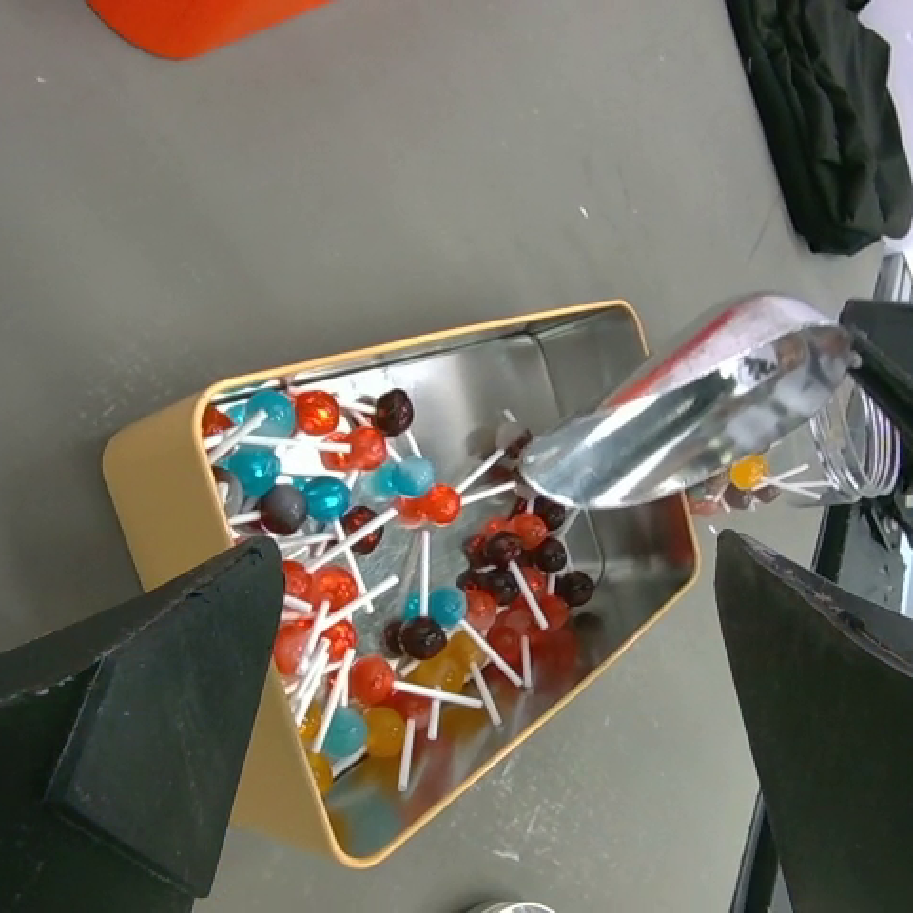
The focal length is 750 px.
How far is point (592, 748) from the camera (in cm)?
31.2
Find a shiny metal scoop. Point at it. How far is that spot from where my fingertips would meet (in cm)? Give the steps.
Where the fingertips would meet: at (495, 553), depth ≈ 14.9 cm
Shiny metal scoop: at (757, 366), depth ≈ 22.2 cm
Ahead = object depth − fingertip depth = 22.2 − 14.9 = 7.3 cm
Right of the fingertips ≈ 7.9 cm
Down from the fingertips ≈ -4.7 cm
Distance = √(ahead² + right² + down²) = √(7.3² + 7.9² + (-4.7)²) = 11.7 cm
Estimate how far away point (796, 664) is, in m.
0.107
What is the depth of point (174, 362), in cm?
20.4
